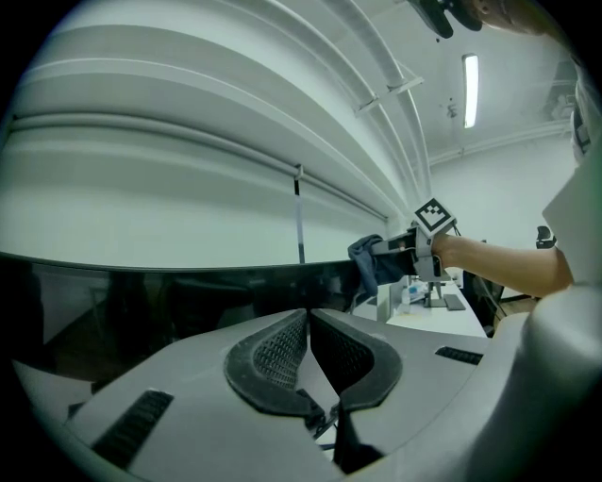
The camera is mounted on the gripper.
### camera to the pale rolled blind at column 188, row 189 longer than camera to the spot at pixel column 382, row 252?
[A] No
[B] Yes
B

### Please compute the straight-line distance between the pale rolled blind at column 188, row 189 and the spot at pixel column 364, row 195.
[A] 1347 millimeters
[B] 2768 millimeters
A

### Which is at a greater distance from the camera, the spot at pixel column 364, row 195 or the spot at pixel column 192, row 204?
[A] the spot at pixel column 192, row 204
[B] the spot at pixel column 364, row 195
B

